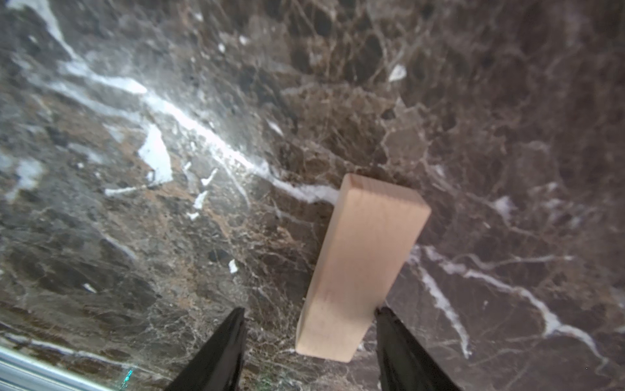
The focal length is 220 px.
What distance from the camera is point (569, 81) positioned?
0.069 metres

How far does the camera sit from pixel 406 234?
77 mm

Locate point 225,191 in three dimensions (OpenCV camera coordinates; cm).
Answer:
(-3.4, -0.2, 8.9)

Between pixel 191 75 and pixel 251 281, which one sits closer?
pixel 191 75

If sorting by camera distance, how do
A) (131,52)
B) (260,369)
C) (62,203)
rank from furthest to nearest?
(260,369), (62,203), (131,52)

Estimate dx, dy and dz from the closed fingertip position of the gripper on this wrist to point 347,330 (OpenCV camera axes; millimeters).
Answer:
(16, 7, 5)

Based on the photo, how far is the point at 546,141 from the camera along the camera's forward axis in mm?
77

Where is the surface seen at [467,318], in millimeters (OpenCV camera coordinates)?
(86, 62, 119)

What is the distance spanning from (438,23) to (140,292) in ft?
0.549

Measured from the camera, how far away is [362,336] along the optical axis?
10.2 cm

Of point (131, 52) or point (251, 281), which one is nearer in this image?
point (131, 52)

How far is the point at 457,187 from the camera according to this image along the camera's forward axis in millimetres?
86

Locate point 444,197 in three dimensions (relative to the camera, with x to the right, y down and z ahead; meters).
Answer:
(0.054, 0.000, 0.088)

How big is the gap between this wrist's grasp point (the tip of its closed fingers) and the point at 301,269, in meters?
0.021

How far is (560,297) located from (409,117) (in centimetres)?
12.3

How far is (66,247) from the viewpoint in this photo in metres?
0.104

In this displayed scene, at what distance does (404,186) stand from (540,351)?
5.56 inches

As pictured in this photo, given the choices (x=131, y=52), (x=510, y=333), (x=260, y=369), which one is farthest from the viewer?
(x=260, y=369)

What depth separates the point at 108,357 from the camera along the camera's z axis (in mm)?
144

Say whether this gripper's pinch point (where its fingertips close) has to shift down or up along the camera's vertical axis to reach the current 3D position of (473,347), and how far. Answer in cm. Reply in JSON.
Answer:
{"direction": "down", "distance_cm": 3.4}

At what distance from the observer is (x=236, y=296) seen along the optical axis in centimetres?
11.5

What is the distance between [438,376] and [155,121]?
0.382 feet

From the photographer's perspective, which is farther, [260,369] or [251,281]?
[260,369]

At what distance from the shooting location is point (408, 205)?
0.073 m

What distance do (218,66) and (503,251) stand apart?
135mm

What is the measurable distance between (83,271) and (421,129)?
6.59 inches

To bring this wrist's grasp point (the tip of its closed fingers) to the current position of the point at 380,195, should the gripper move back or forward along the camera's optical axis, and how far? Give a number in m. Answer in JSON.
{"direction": "back", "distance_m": 0.023}
